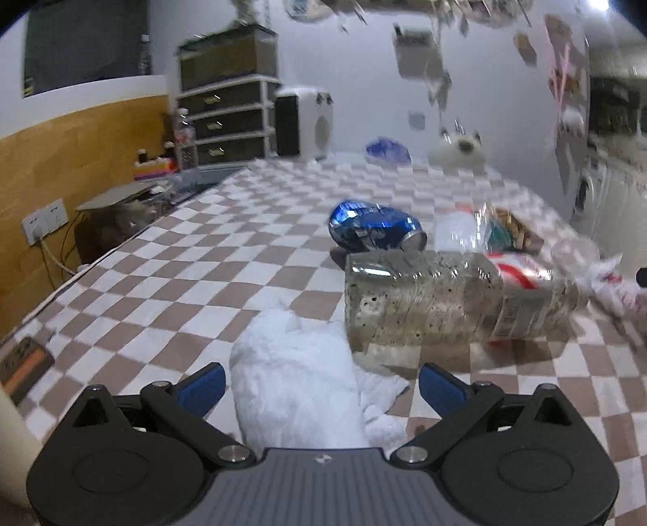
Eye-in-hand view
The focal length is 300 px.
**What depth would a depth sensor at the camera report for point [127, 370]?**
197 millimetres or so.

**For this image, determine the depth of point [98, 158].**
Approximately 747 millimetres.

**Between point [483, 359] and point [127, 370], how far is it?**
Close to 272 millimetres.

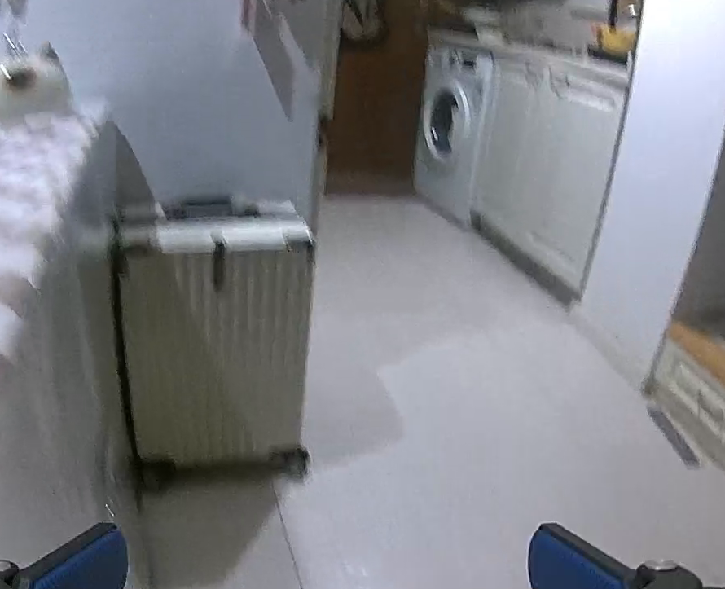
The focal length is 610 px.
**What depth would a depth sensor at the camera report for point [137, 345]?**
1010 millimetres or so.

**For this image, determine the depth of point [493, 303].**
Approximately 2131 millimetres.

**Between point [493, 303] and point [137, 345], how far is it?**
Close to 1411 millimetres.

